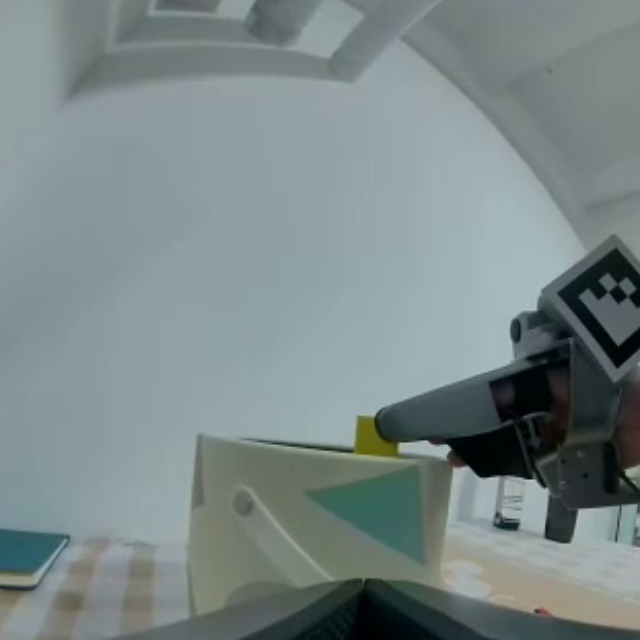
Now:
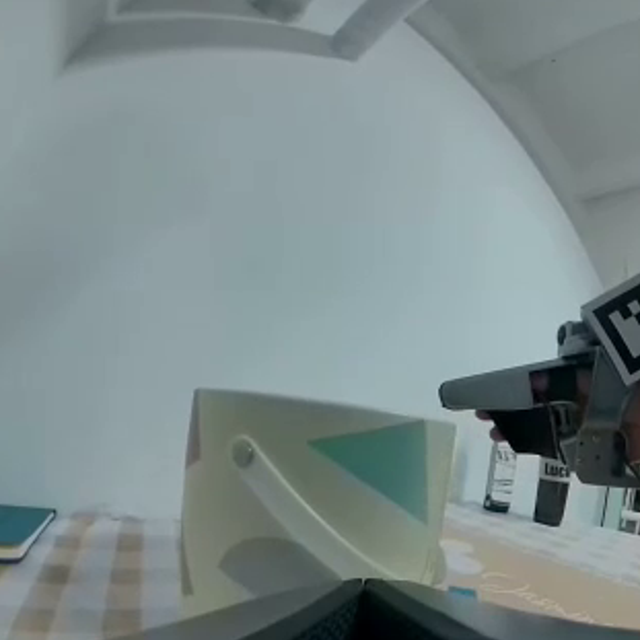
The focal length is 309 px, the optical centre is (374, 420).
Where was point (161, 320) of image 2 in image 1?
[168, 349]
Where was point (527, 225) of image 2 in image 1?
[530, 237]
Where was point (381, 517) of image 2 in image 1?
[378, 561]
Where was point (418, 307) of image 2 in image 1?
[423, 327]
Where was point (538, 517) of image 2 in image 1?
[549, 534]
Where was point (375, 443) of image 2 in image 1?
[370, 491]
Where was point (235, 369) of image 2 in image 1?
[242, 396]
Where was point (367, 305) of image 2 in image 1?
[371, 327]
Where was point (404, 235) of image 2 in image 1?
[406, 256]
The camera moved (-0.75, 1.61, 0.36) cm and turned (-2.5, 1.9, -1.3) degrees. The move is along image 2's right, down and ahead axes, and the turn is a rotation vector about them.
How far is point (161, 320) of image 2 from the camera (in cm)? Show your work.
In image 1: (168, 349)
Lens distortion: too large to triangulate
Depth ≈ 38.3 cm
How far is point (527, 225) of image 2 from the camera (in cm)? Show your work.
In image 1: (530, 237)
Lens distortion: too large to triangulate
Depth ≈ 113.6 cm
